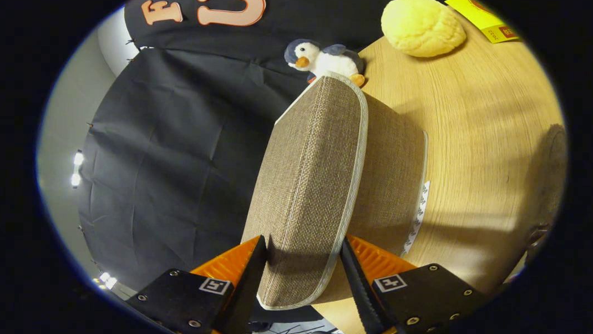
What depth does the camera see point 405,64 at? Round it. Tell me briefly.
It's roughly 26cm from the lens.
What depth does the camera see point 305,75 at? Round it. Tell me briefly.
It's roughly 84cm from the lens.
What depth does the camera see point 367,251 at? Round it. Tell me briefly.
It's roughly 11cm from the lens.
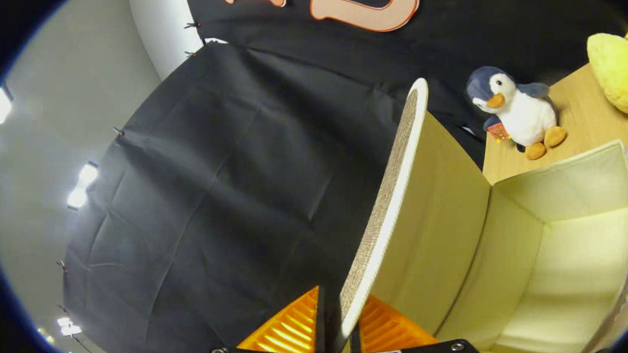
What depth does the camera see point 140,234 at? Round it. Tell me briefly.
It's roughly 75cm from the lens.
What depth does the camera see point 215,101 at? Round it. Tell me briefly.
It's roughly 97cm from the lens.
What depth does the camera see point 148,286 at? Round it. Tell me briefly.
It's roughly 68cm from the lens.
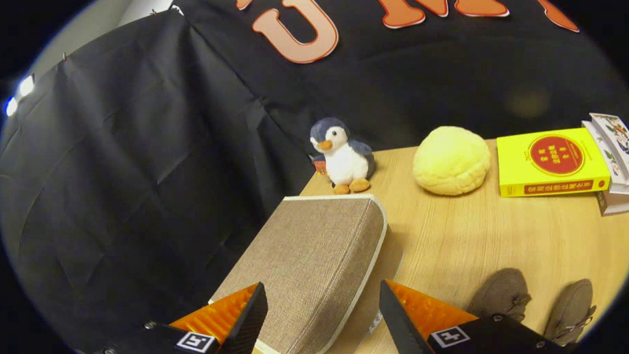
What depth does the camera see point 367,289 at? Round it. Tell me briefly.
It's roughly 27cm from the lens.
What depth does the camera see point 315,321 at? Round it. Tell me briefly.
It's roughly 19cm from the lens.
What depth does the camera see point 289,47 at? Round it. Tell me briefly.
It's roughly 69cm from the lens.
